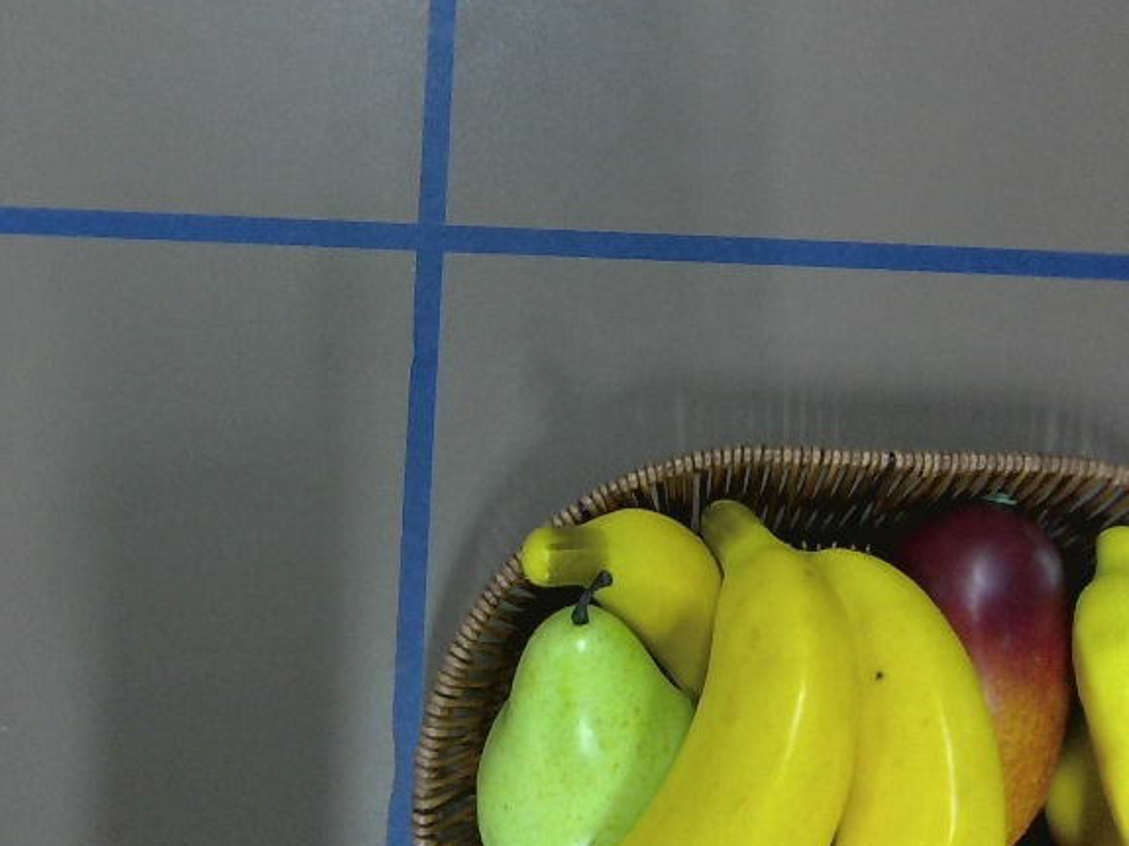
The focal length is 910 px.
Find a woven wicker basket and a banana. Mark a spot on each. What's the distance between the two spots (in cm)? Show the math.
Woven wicker basket: pixel (817, 495), depth ≈ 31.3 cm
Banana: pixel (664, 591), depth ≈ 27.6 cm
Difference in the image plane ≈ 6.4 cm
Depth difference = 31.3 - 27.6 = 3.7 cm
Total distance = sqrt(difference in the image plane^2 + depth difference^2) = sqrt(6.4^2 + 3.7^2) = 7.4 cm
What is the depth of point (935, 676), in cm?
24.6
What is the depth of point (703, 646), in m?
0.279
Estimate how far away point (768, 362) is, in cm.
34.2
